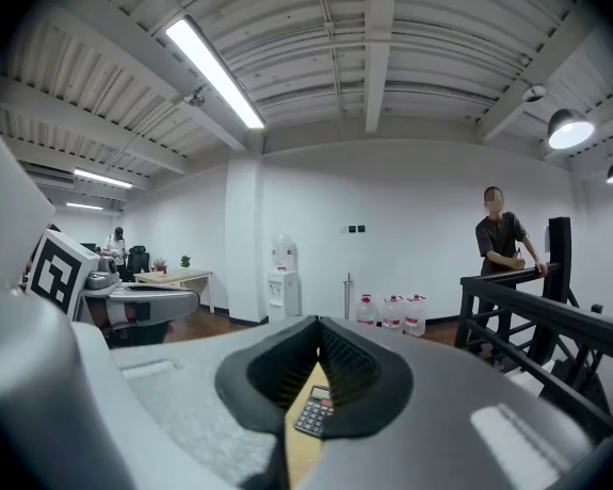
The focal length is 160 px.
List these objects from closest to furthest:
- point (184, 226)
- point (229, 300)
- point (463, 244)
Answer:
1. point (463, 244)
2. point (229, 300)
3. point (184, 226)

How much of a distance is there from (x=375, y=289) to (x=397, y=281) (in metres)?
0.27

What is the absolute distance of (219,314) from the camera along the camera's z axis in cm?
231.3

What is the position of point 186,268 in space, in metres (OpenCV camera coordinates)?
(-1.940, 0.396, 2.284)

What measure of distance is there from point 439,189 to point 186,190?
156.40 inches

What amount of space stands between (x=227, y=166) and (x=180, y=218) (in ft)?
4.38

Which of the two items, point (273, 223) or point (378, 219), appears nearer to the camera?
point (378, 219)

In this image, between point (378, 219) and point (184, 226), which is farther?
point (184, 226)

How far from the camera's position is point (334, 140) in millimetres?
1795

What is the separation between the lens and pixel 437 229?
1570 mm

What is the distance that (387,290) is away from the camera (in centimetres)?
175.3

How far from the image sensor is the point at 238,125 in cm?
169.7

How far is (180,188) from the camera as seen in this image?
255.4 cm

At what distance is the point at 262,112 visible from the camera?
5.241 ft

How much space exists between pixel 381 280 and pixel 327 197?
3.920ft

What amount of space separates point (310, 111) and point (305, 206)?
3.929 feet

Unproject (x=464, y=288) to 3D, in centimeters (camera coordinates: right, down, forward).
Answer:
(77.2, 22.4, 57.8)

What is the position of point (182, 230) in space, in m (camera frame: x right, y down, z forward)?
(-2.236, -0.241, 2.541)

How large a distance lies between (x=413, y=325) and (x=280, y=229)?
1.95m

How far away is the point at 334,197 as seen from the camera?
1890 millimetres

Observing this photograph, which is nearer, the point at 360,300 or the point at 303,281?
the point at 360,300

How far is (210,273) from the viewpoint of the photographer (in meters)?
2.38

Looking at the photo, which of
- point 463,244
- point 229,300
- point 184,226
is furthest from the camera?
point 184,226
